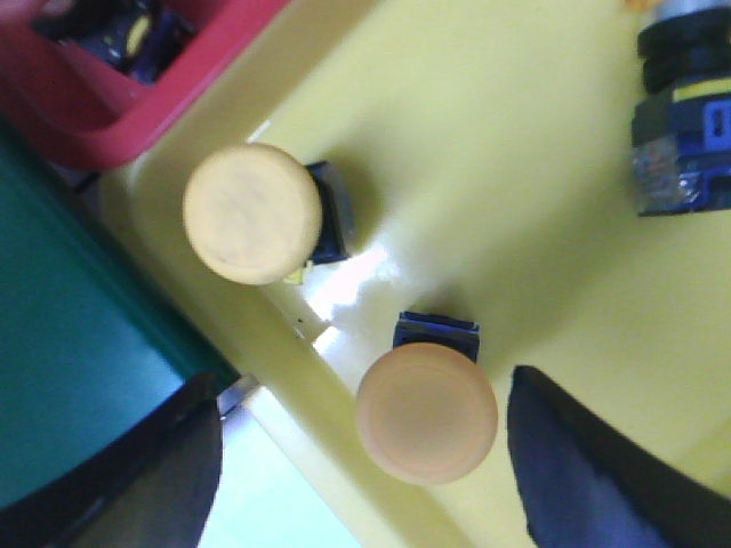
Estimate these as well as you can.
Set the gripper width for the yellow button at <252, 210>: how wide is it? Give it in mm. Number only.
38
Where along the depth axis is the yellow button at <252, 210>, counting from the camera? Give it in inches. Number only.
5.9
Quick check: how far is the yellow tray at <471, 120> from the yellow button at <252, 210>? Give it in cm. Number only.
10.5
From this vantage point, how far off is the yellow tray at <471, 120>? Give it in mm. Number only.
217
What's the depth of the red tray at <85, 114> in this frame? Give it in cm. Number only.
22.1
